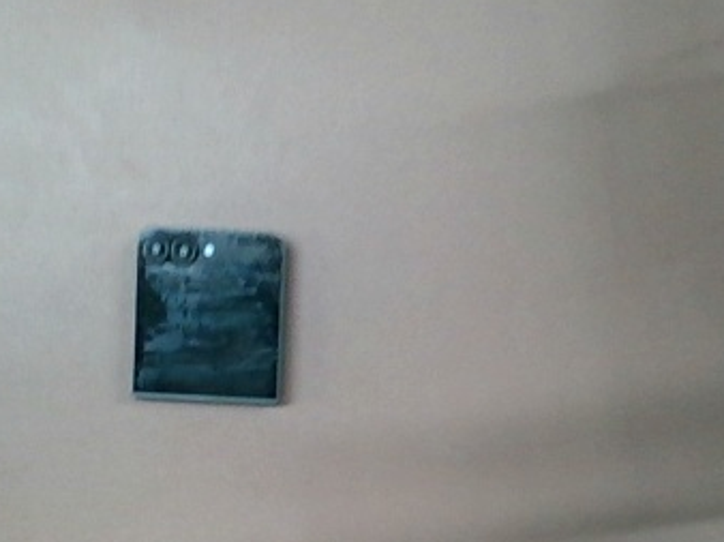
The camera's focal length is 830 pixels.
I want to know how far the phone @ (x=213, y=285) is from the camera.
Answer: Roughly 39.9 centimetres.
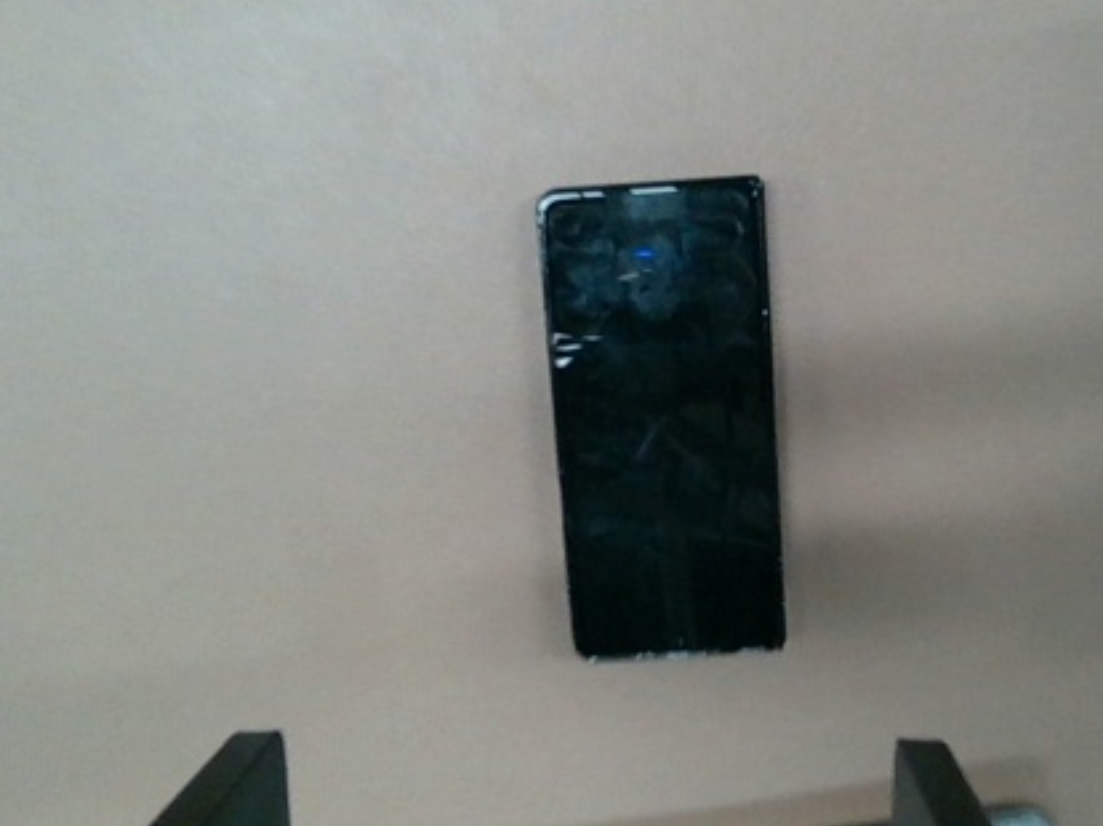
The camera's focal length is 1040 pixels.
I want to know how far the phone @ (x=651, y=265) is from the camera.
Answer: Roughly 32.5 centimetres.
